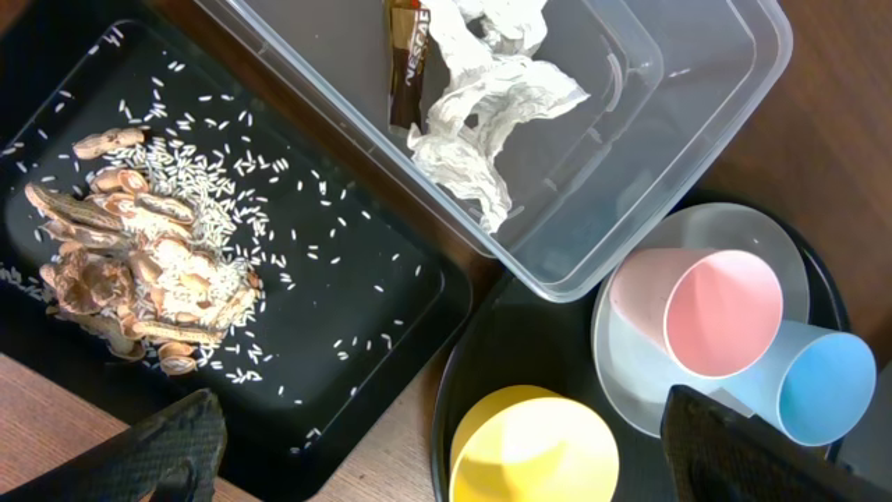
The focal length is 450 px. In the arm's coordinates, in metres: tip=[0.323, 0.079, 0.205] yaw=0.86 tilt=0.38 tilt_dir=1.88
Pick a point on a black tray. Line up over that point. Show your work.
Black tray: at (524, 343)
Spot straight below the gripper: (381, 260)
Error right in the image ≈ 0.104 m
Error up in the image ≈ -0.065 m
Image right, in the arm's axes = (cos(yaw), sin(yaw)) = (cos(0.86), sin(0.86)) = (0.652, 0.758)
Image up, in the arm's axes = (-sin(yaw), cos(yaw)) = (-0.758, 0.652)
Move = error right × image right + error up × image up = 0.104 × (0.652, 0.758) + (-0.065) × (-0.758, 0.652) = (0.117, 0.036) m
New position = tip + move = (0.323, 0.079) + (0.117, 0.036) = (0.440, 0.115) m
Distance to move = √(0.117² + 0.036²) = 0.122 m
Lined up before the move (within 0.02 m)? 0.122 ≥ 0.02, so no
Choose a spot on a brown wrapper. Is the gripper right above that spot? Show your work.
Brown wrapper: at (410, 28)
Spot straight below the gripper: (381, 260)
Error right in the image ≈ 0.014 m
Error up in the image ≈ 0.135 m
Image right, in the arm's axes = (cos(yaw), sin(yaw)) = (cos(0.86), sin(0.86)) = (0.652, 0.758)
Image up, in the arm's axes = (-sin(yaw), cos(yaw)) = (-0.758, 0.652)
Move = error right × image right + error up × image up = 0.014 × (0.652, 0.758) + 0.135 × (-0.758, 0.652) = (-0.093, 0.099) m
New position = tip + move = (0.323, 0.079) + (-0.093, 0.099) = (0.230, 0.178) m
Distance to move = √((-0.093)² + 0.099²) = 0.136 m
Lined up (within 0.02 m)? 0.136 ≥ 0.02, so no
